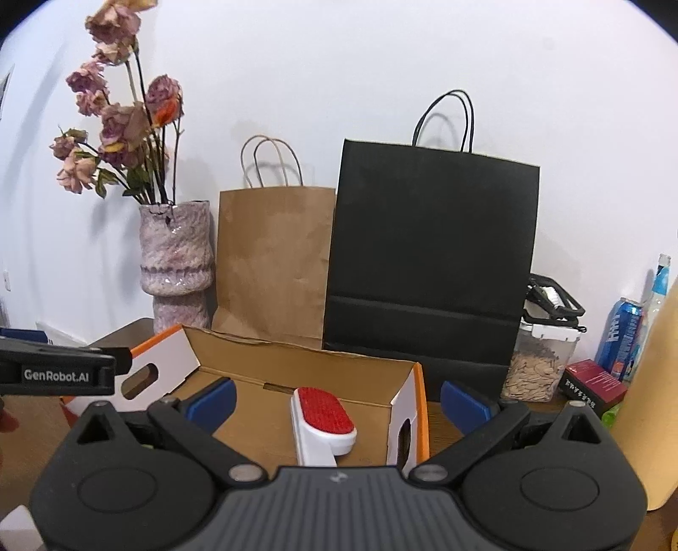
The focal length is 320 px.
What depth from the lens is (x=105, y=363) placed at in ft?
0.429

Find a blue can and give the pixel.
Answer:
[623, 339]

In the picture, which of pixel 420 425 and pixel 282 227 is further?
pixel 282 227

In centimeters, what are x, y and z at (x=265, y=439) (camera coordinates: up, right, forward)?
(-14.2, -8.0, 31.0)

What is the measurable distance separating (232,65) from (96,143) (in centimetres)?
41.1

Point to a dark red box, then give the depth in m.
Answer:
[593, 382], 0.366 m

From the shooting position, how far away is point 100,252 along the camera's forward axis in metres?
0.609

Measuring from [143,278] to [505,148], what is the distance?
60.8 centimetres

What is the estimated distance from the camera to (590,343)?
0.444 m

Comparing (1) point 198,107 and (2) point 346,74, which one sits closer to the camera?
(2) point 346,74

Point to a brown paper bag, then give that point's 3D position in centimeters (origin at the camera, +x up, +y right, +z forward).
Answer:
[276,259], at (6.8, -9.2, 44.4)

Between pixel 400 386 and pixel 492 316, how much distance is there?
144 millimetres

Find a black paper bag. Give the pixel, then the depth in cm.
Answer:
(432, 263), 36.2 cm

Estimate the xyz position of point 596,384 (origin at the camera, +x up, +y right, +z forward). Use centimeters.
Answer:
(-12.2, 40.0, 36.0)

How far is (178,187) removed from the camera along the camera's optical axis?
0.515 metres

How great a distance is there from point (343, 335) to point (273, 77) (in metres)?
0.443

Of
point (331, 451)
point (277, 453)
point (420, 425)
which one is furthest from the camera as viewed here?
point (277, 453)

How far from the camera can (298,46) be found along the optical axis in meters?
0.397

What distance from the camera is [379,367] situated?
1.202 feet

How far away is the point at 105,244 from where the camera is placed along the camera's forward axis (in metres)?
0.598

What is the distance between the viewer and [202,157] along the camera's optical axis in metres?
0.490
